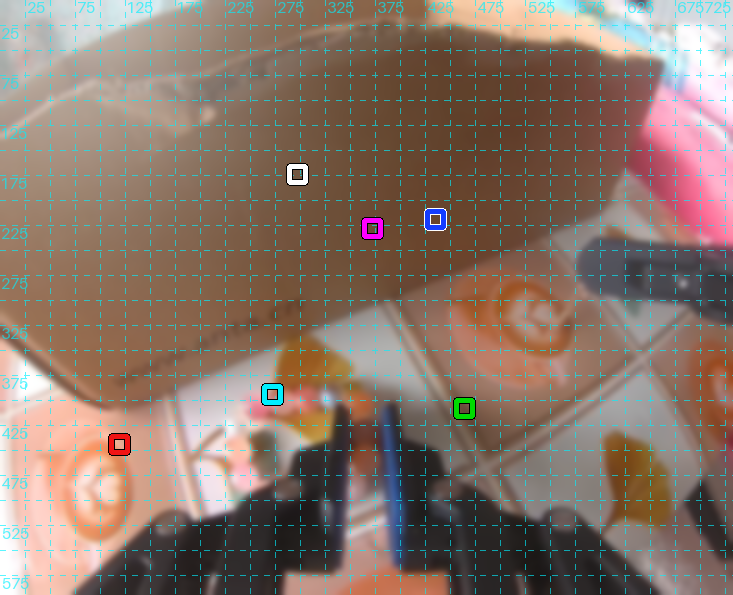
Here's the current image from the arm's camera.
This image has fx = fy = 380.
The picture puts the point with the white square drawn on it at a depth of 9 centimeters.
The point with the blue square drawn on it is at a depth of 13 centimeters.
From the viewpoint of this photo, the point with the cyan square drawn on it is 13 centimeters away.
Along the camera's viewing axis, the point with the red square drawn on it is 12 centimeters out.
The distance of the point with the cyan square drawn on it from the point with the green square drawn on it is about 7 centimeters.
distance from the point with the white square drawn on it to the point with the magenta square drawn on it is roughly 4 centimeters
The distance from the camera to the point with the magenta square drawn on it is 12 centimeters.
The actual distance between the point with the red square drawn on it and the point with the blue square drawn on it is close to 15 centimeters.
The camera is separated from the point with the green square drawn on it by 13 centimeters.
